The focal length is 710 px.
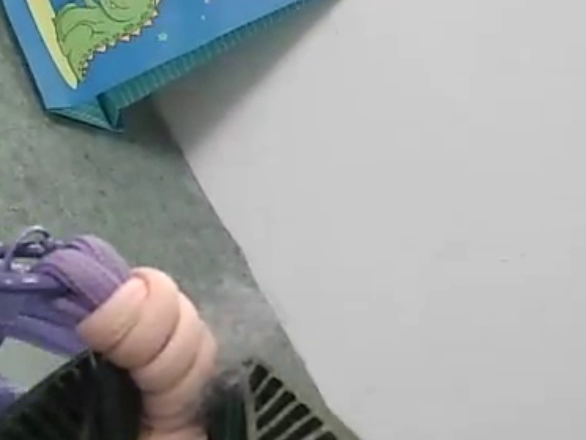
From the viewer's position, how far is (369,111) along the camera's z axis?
564mm

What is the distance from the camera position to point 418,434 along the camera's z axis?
534 mm

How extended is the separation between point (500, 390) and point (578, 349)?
0.196 ft

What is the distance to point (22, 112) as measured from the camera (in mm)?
529

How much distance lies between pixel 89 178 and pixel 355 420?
0.919 ft

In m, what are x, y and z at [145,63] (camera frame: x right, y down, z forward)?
(-0.116, -0.123, 0.555)

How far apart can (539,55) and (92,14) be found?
0.344m

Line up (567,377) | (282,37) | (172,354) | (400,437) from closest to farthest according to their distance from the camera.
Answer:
(172,354), (567,377), (400,437), (282,37)

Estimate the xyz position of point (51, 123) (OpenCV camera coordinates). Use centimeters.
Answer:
(-19.0, -7.6, 54.5)

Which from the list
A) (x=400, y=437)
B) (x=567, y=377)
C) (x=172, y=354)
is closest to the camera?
(x=172, y=354)

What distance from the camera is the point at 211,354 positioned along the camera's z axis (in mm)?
109

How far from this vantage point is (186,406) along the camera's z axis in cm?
10.9

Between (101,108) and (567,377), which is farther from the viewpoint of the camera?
(101,108)

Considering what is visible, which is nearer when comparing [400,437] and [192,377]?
[192,377]

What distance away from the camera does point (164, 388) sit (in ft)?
0.346

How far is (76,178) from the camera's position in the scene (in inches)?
20.61

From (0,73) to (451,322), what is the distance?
39.2 cm

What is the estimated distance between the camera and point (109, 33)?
0.567 metres

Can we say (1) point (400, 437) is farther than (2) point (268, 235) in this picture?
No

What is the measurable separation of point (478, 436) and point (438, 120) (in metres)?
0.227

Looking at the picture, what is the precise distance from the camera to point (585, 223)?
479 mm

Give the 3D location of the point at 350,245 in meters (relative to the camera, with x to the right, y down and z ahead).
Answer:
(0.045, 0.020, 0.569)
